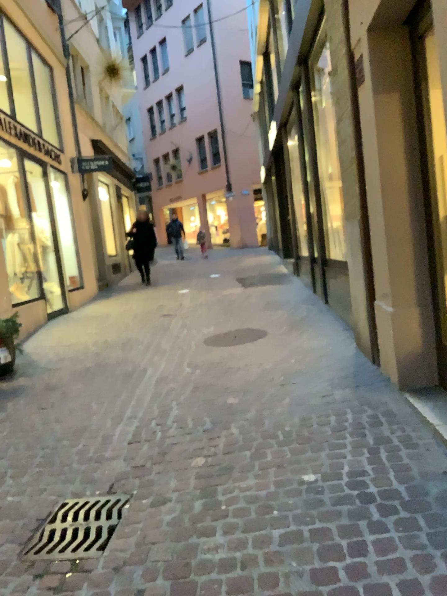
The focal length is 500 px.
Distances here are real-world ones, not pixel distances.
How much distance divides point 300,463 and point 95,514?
3.35 ft

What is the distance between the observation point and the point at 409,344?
10.6ft

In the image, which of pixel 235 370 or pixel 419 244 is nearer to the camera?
pixel 419 244

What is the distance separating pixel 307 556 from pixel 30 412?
2617 millimetres

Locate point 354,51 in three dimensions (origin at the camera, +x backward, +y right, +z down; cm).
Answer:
(-343, 90, -165)

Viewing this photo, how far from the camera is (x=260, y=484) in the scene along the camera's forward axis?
2.38m

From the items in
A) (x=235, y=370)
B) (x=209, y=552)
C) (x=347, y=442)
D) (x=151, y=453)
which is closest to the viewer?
(x=209, y=552)

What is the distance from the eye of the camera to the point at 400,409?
2941mm

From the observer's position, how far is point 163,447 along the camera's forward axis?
117 inches

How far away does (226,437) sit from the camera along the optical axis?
295 centimetres

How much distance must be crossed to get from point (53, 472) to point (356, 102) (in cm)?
320

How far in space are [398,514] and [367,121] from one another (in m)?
2.39

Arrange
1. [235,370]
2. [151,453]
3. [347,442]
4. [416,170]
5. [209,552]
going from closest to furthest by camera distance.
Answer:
[209,552] → [347,442] → [151,453] → [416,170] → [235,370]

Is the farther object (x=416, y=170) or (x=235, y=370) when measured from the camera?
(x=235, y=370)

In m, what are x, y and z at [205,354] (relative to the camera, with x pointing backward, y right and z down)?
(-4.82, -0.17, 0.60)

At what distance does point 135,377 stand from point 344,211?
7.56 feet

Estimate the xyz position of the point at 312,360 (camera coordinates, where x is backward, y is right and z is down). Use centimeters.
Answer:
(-414, 74, 58)

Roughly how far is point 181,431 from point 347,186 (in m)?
2.37

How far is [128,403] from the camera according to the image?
12.4ft

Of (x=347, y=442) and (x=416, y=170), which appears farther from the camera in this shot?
(x=416, y=170)

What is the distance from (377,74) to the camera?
3.11m

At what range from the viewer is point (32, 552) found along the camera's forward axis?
2.13 metres

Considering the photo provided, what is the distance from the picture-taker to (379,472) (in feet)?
7.59
